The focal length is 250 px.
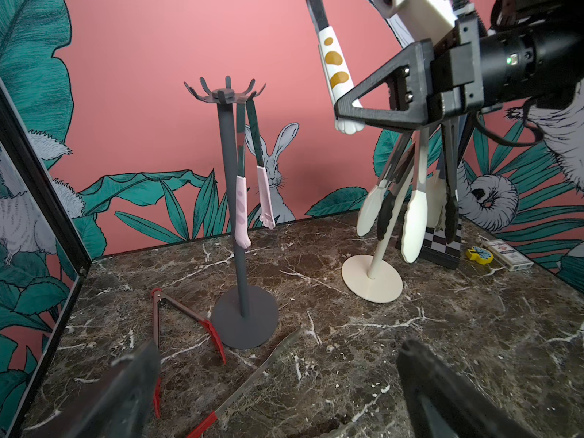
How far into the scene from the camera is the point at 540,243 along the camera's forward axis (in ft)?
2.436

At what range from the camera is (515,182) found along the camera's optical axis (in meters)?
0.772

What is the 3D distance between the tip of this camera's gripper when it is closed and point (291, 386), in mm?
385

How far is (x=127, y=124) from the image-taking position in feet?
1.704

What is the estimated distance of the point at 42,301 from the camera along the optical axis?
48.4cm

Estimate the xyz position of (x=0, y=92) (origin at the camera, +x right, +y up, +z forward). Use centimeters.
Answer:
(-53.9, 22.0, 40.7)

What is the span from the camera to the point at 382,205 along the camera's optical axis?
44.7 centimetres

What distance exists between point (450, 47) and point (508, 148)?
2.527ft

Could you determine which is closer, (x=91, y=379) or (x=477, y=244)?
(x=91, y=379)

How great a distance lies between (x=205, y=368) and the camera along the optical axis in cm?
42.9

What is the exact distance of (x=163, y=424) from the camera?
1.190ft

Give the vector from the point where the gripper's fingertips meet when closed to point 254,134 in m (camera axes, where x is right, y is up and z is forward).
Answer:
(-0.040, 0.146, 0.204)

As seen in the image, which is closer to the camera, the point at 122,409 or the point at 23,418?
the point at 122,409

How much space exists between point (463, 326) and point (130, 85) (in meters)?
0.831

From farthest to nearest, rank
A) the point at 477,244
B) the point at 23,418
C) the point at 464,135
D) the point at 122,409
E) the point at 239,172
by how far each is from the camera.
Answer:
the point at 464,135 → the point at 477,244 → the point at 23,418 → the point at 239,172 → the point at 122,409

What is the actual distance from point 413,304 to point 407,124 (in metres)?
0.446

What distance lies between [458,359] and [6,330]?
0.798m

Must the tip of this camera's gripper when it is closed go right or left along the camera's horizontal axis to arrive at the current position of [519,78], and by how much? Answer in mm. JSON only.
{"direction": "right", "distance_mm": 196}

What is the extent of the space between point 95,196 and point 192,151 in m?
0.255

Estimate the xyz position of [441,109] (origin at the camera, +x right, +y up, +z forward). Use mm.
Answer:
(122, 84, 209)

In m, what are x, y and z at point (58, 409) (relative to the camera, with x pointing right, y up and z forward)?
(-0.365, -0.279, 0.363)

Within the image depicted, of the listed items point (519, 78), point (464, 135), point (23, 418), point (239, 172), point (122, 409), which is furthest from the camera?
point (464, 135)

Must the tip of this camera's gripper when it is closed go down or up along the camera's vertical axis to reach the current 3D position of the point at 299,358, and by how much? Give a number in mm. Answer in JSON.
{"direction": "down", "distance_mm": 189}

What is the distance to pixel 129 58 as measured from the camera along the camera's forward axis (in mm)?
466

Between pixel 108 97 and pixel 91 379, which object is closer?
pixel 91 379

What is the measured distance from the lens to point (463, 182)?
922 mm

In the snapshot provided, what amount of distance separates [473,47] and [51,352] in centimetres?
77.9
